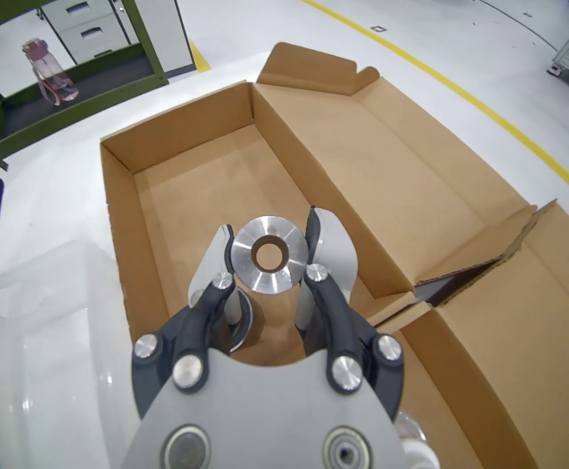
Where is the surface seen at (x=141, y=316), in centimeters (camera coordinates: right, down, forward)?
(-11.3, 7.7, 18.3)

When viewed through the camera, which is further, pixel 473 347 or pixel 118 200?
pixel 118 200

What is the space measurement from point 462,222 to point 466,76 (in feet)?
6.470

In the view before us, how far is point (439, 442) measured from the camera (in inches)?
6.20

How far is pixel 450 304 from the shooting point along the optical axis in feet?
0.491

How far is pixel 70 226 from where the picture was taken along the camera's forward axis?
0.959 ft

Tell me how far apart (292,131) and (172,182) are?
0.182 m

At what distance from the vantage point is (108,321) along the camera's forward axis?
9.15 inches

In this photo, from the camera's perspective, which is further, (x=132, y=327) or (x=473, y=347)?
(x=132, y=327)

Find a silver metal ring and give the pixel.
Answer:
(269, 262)

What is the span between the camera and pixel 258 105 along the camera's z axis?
0.294 m

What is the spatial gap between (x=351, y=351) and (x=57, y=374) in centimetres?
32.1

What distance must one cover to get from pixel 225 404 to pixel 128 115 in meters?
0.488

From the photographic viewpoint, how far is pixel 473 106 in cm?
121.5

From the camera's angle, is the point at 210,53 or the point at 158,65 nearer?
the point at 158,65

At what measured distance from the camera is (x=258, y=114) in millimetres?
305

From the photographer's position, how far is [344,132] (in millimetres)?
265

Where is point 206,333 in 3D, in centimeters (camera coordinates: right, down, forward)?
(-2.2, 3.5, 7.0)
